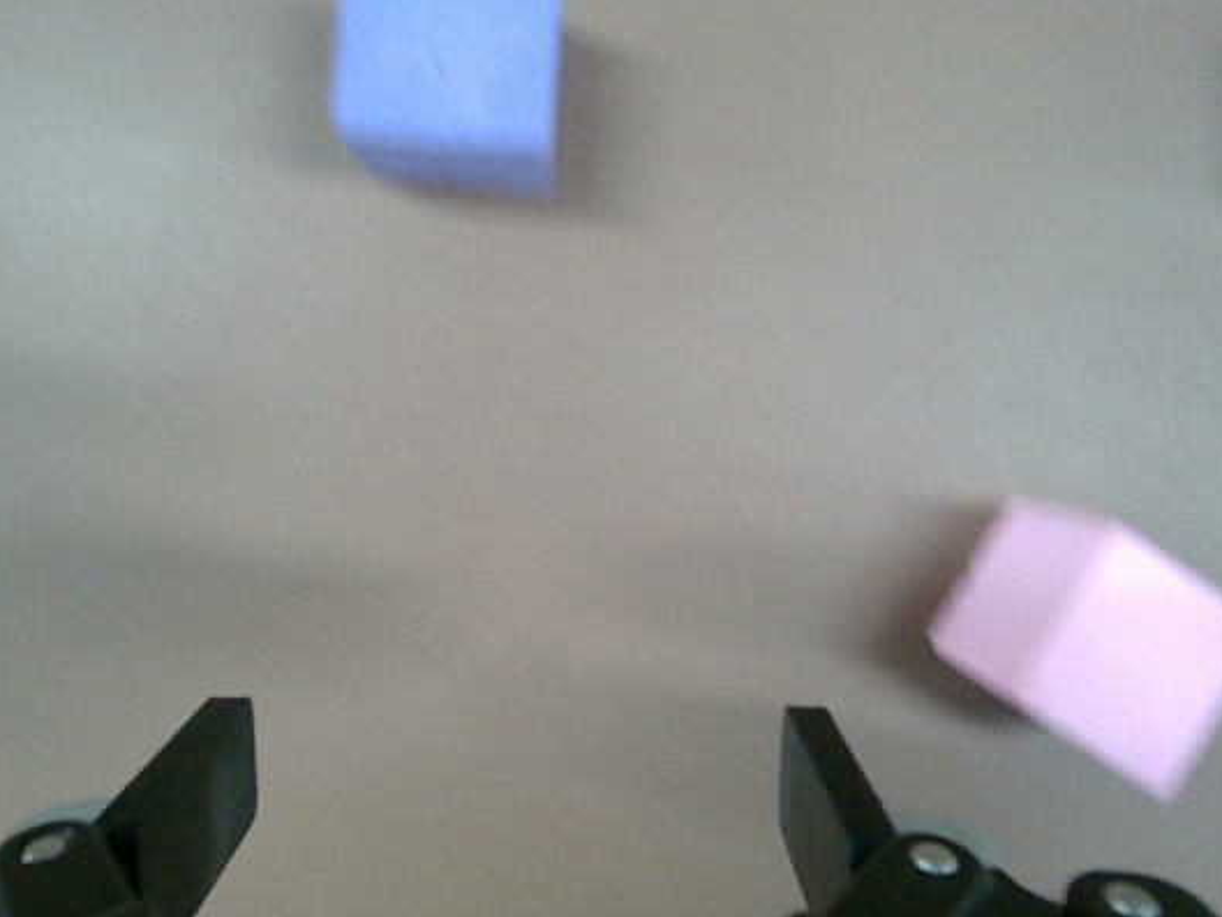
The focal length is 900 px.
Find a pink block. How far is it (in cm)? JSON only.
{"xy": [1073, 620], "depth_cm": 27.1}
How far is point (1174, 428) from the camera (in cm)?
33.4
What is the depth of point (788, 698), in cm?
32.9
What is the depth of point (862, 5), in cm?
32.2
